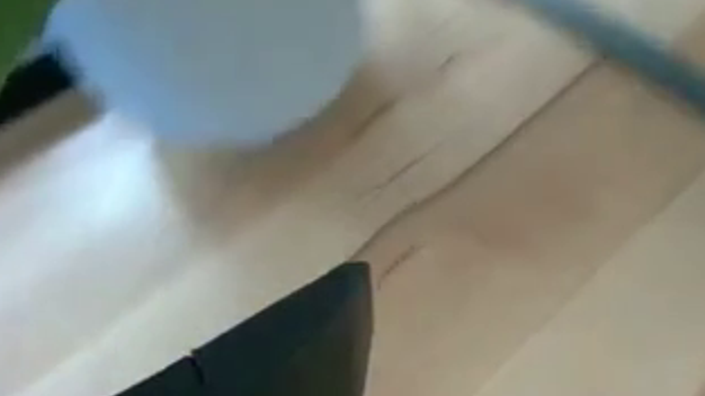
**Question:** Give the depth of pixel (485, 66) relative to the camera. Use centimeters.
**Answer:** It's 25.6 cm away.

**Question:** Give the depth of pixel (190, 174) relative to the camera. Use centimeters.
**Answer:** It's 25.1 cm away.

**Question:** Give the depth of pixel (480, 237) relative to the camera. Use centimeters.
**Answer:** It's 21.7 cm away.

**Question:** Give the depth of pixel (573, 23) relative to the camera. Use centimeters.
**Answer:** It's 25.9 cm away.

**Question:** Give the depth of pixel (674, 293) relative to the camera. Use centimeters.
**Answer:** It's 19.5 cm away.

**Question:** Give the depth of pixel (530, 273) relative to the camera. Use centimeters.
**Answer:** It's 20.7 cm away.

